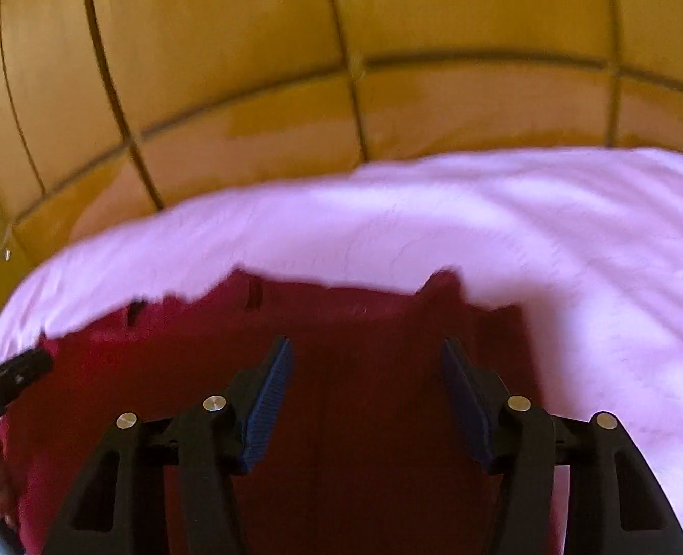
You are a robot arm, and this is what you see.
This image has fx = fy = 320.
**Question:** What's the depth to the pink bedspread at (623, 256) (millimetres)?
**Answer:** Estimated at 179 mm.

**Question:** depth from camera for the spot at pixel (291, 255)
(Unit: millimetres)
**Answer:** It's about 272 mm away.

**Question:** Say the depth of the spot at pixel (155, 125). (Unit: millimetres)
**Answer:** Depth: 386 mm.

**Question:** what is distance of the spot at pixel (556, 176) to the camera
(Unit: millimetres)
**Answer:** Somewhere near 272 mm.

